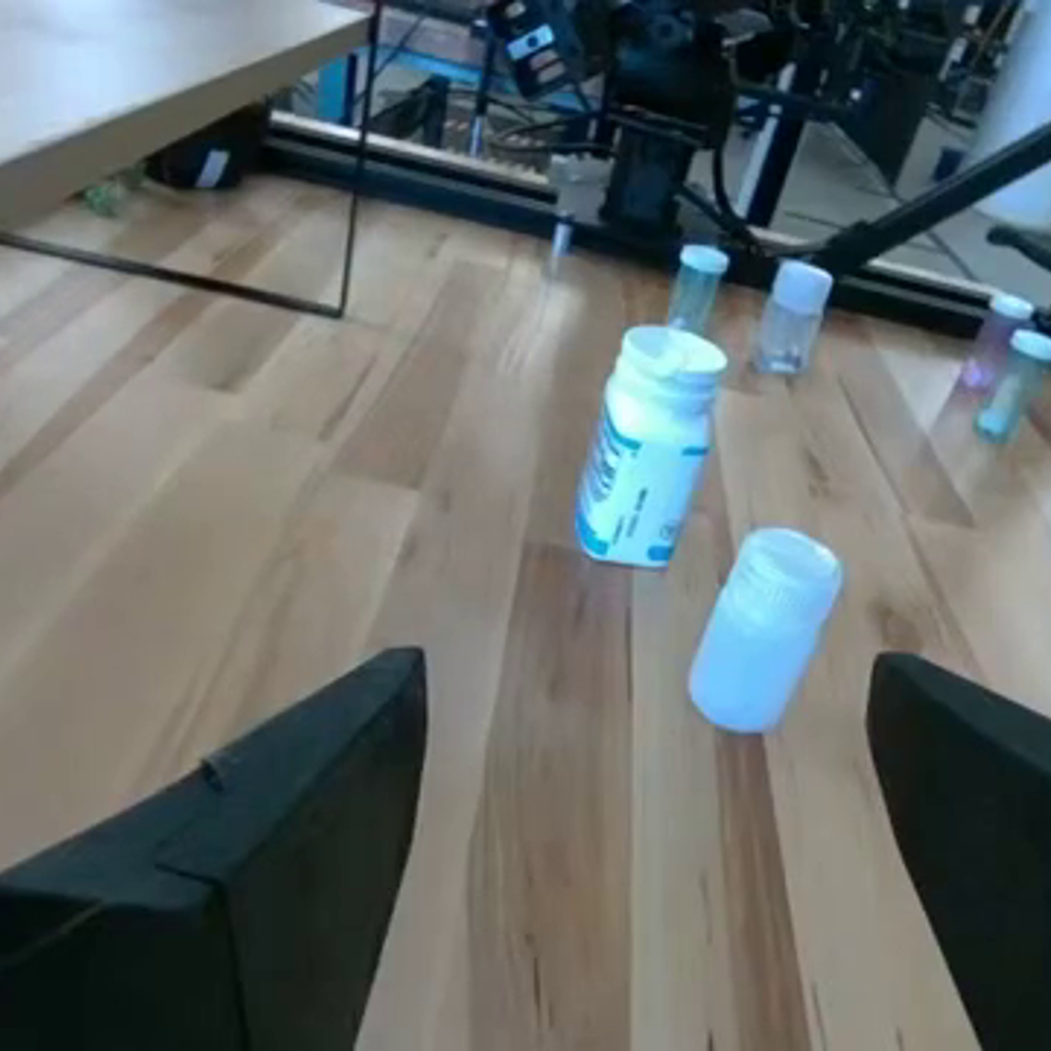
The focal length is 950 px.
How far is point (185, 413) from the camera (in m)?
0.39
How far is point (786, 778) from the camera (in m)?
0.30
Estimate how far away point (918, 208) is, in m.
0.69
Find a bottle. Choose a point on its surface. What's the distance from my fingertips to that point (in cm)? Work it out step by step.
Where the fingertips would meet: pixel (669, 699), depth ≈ 11.0 cm
Bottle: pixel (649, 451), depth ≈ 34.5 cm
Ahead = object depth − fingertip depth = 34.5 − 11.0 = 23.5 cm
Right of the fingertips ≈ 1.4 cm
Down from the fingertips ≈ -4.9 cm
Total distance = √(ahead² + right² + down²) = √(23.5² + 1.4² + (-4.9)²) = 24.0 cm
